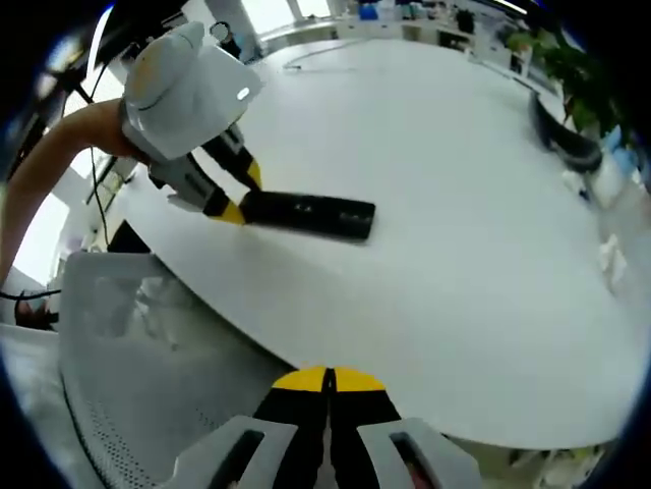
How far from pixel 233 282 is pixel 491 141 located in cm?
38.5

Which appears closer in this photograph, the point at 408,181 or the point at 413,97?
the point at 408,181

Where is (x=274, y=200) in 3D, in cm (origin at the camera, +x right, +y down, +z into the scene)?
(-5.5, -6.4, 20.9)

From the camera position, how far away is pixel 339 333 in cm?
16.4

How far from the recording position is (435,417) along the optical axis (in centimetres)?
12.1

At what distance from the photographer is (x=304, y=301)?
0.180m

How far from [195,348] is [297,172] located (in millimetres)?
231

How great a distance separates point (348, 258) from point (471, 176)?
173 millimetres

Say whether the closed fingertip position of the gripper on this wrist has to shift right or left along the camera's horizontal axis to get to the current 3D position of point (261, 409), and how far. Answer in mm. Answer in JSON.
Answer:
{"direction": "left", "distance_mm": 36}

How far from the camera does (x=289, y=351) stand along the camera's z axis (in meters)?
0.166

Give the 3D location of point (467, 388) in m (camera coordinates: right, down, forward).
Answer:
(0.111, 0.100, 0.123)

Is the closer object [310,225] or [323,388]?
[323,388]

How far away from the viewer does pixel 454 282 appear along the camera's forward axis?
0.518 feet

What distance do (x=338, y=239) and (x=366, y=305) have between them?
6.5 centimetres

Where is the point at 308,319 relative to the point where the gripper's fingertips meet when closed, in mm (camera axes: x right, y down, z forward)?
(-27, -9, 46)

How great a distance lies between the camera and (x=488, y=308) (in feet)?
0.466

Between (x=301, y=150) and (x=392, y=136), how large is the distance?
4.77 inches

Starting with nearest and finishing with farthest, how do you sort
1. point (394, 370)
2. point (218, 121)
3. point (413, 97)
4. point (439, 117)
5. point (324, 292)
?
point (218, 121) < point (394, 370) < point (324, 292) < point (439, 117) < point (413, 97)

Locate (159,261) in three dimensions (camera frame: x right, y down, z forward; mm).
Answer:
(-254, -2, 252)

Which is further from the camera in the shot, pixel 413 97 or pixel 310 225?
pixel 413 97

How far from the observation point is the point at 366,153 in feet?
0.758

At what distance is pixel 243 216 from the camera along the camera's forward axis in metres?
0.214

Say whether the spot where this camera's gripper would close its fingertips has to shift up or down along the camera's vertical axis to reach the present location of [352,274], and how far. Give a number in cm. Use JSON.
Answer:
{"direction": "up", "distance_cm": 4.6}

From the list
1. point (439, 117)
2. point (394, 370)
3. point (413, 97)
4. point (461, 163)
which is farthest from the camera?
point (413, 97)

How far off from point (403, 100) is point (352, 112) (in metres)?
0.097

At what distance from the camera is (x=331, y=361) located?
0.516 ft

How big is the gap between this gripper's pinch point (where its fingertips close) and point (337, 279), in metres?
0.068
